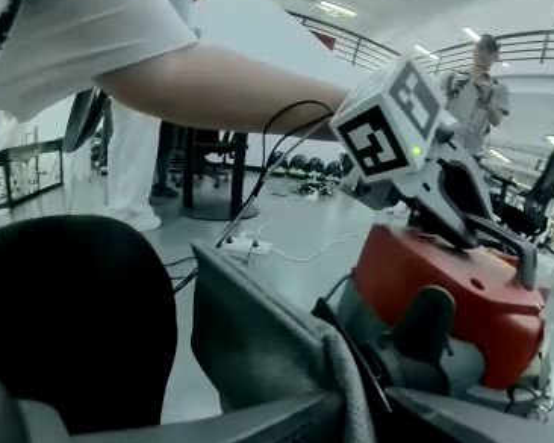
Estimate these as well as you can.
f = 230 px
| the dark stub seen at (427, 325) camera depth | 10 centimeters |
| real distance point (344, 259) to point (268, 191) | 178 centimeters |
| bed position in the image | not in frame |
